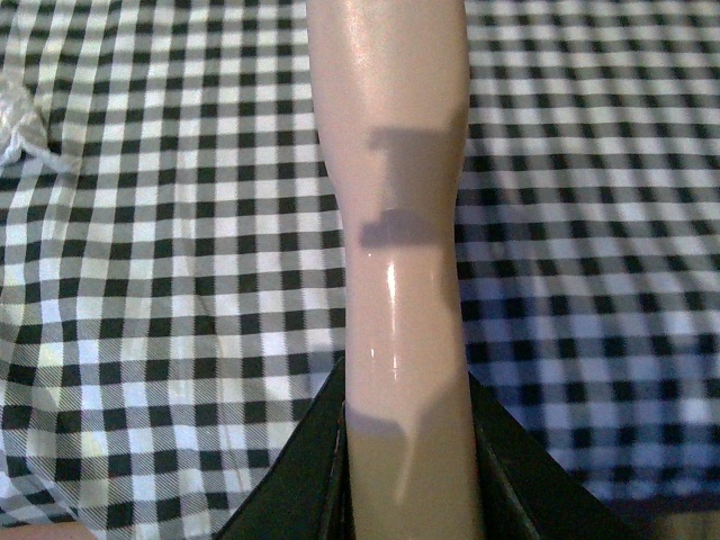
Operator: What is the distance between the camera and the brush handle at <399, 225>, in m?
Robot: 0.084 m
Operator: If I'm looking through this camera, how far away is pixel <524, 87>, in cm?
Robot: 25.3 cm
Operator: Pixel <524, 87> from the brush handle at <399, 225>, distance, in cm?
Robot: 21.3 cm
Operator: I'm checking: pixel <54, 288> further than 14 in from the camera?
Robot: no
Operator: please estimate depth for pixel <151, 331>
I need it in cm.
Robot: 20.4 cm
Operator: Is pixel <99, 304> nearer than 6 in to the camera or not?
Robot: no
